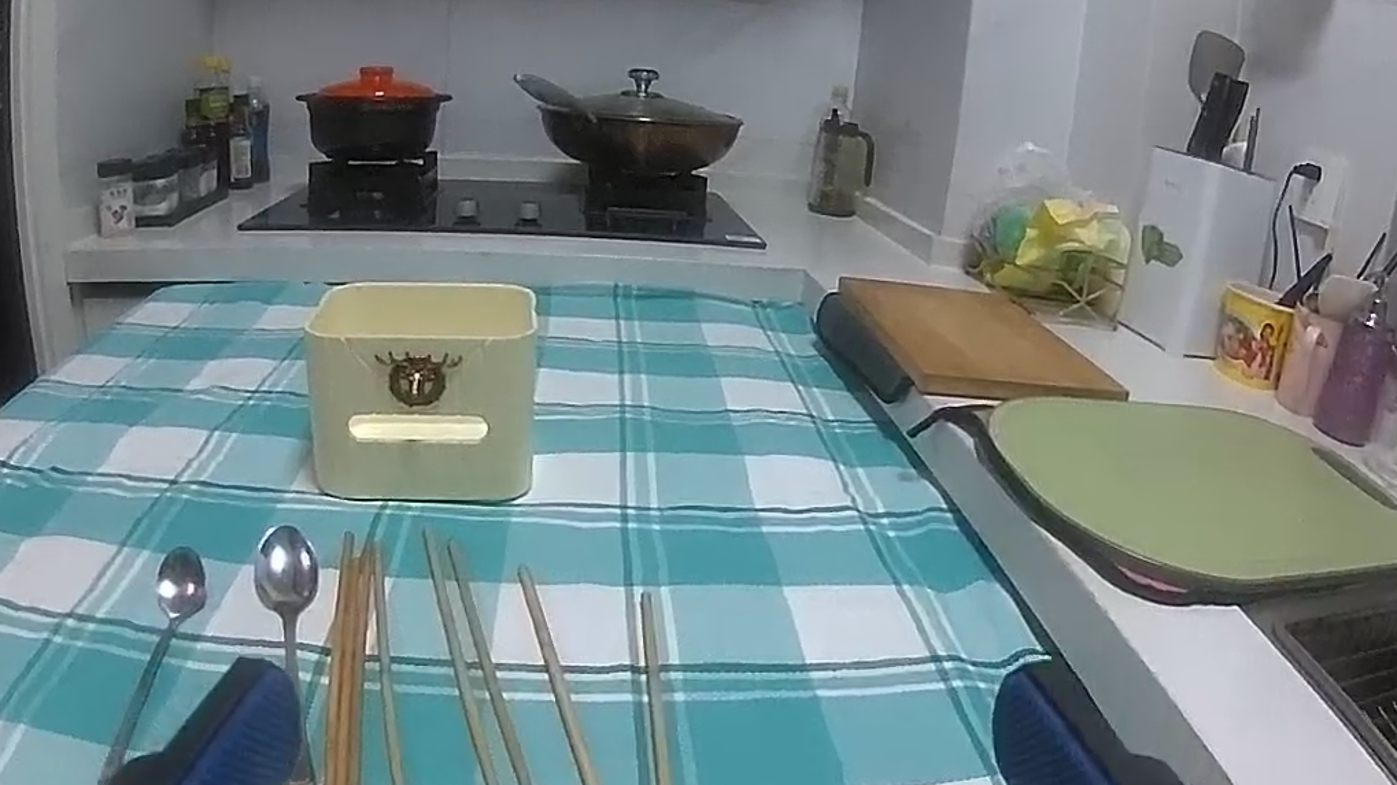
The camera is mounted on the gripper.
Check whether the width of the cream utensil box located at <417, 371> is under 4 in.
Options: Yes | No
Answer: No
Could you tell me how far apart the wooden board located at <957, 340> and the green board located at <1208, 502> really are?
Options: 3.8 in | 6.8 in | 12.3 in | 2.1 in
Answer: 12.3 in
